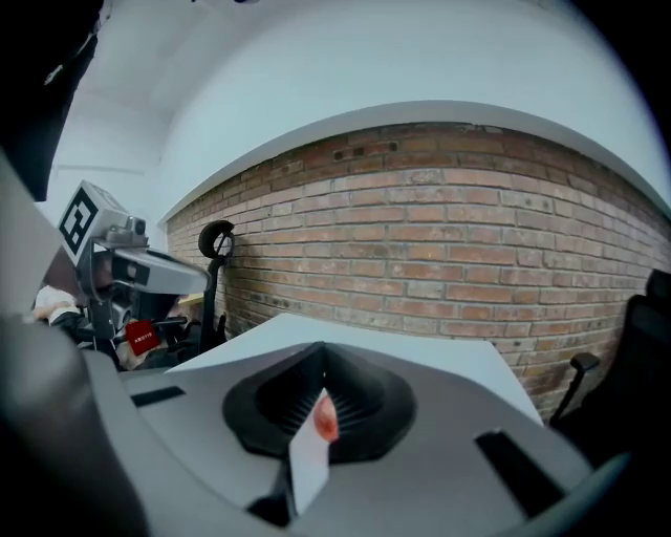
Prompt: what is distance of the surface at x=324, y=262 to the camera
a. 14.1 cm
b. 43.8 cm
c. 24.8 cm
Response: b. 43.8 cm

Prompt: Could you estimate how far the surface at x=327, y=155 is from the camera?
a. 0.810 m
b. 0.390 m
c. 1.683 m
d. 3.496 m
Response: b. 0.390 m

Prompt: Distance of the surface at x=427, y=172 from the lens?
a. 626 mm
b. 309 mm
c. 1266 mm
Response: b. 309 mm

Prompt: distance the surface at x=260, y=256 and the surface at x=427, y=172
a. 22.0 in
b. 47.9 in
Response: a. 22.0 in

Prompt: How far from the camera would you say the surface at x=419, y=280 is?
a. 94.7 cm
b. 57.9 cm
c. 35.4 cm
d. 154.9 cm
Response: c. 35.4 cm

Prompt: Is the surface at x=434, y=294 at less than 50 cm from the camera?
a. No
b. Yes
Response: b. Yes

